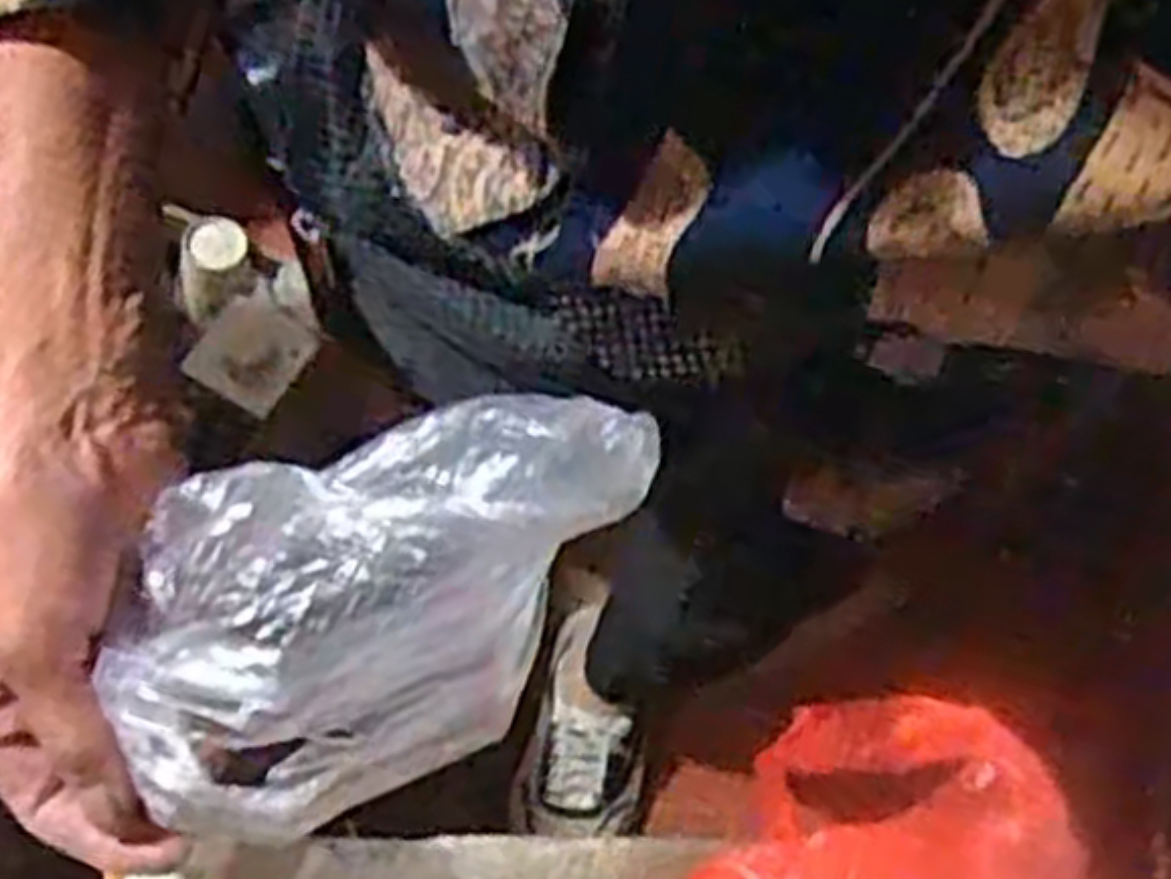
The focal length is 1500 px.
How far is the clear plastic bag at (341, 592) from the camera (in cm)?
38.8
